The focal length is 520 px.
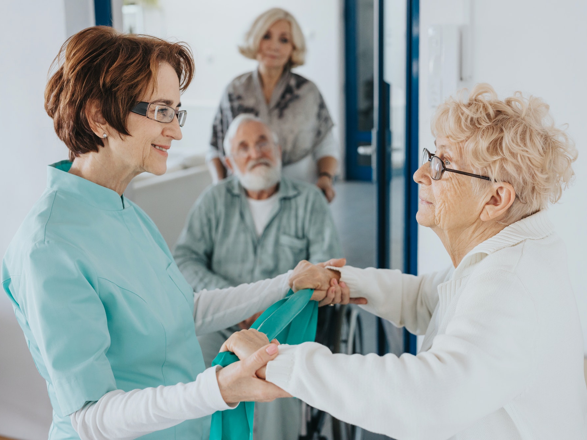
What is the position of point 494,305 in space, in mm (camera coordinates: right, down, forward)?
(363, 155, 932)

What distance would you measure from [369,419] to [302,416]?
1131 millimetres

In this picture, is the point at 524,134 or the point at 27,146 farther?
the point at 27,146

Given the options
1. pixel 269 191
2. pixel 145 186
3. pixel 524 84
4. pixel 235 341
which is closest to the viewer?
pixel 235 341

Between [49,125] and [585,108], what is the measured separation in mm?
1988

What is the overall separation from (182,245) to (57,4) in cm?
114

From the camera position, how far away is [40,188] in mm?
2132

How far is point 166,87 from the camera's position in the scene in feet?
3.95

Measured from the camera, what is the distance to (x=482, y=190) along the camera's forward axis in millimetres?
1126

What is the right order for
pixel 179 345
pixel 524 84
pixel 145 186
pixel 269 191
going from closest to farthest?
1. pixel 179 345
2. pixel 524 84
3. pixel 269 191
4. pixel 145 186

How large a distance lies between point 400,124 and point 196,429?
61.9 inches

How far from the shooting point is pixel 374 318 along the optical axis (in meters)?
3.28

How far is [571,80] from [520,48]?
0.21 meters

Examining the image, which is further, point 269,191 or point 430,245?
point 269,191

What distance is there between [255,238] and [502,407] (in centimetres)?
169

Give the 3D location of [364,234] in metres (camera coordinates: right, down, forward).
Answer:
(0.56, 0.12, 4.07)

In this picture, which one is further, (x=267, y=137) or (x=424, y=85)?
(x=267, y=137)

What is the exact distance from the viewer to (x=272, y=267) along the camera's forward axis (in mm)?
2559

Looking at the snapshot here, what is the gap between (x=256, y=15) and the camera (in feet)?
10.6

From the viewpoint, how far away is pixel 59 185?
1142 mm

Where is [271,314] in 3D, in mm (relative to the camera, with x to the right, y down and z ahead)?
(-52, 226, 1245)

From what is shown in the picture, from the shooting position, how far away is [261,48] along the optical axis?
2.88 metres

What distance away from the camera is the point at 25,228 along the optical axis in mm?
1066
